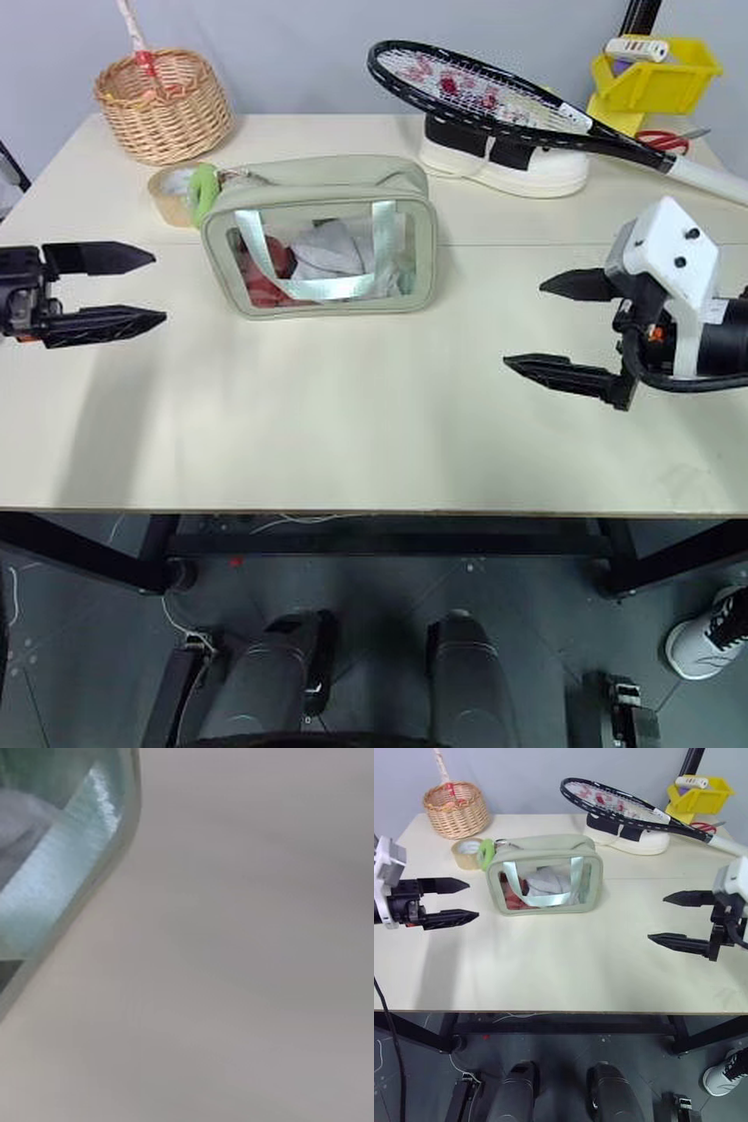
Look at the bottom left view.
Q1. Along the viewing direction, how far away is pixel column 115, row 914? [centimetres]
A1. 34.5 cm

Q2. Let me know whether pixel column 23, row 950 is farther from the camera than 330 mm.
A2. No

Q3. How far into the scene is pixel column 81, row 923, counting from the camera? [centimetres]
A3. 33.9 cm

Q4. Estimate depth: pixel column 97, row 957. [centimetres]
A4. 32.4 cm

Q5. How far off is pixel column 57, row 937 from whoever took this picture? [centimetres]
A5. 33.0 cm

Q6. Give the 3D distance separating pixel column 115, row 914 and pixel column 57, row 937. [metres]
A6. 0.032 m

